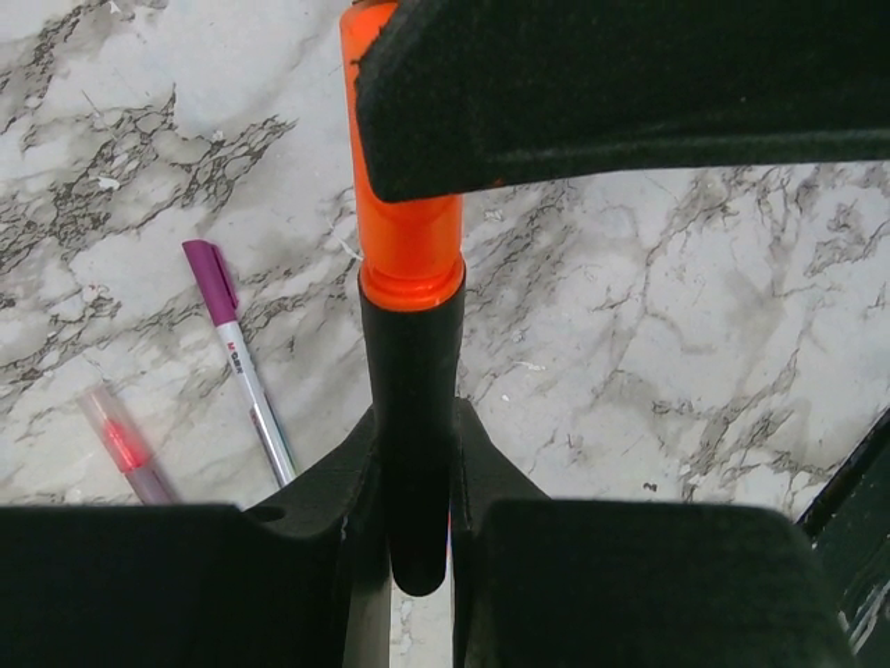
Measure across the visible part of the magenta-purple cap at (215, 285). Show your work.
Real size: about 4.0 cm
Edge pixels: (197, 240), (230, 321)
Apparent size = sqrt((230 - 197)^2 + (321 - 240)^2) = 87 px
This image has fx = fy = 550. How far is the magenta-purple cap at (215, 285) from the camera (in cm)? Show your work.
Depth = focal length * real size / apparent size = 550 * 4.0 / 87 = 25.3 cm
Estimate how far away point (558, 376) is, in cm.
31.0
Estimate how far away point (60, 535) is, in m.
0.033
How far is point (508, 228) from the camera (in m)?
0.308
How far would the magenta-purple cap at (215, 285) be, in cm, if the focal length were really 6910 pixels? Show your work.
Depth = focal length * real size / apparent size = 6910 * 4.0 / 87 = 317.7 cm
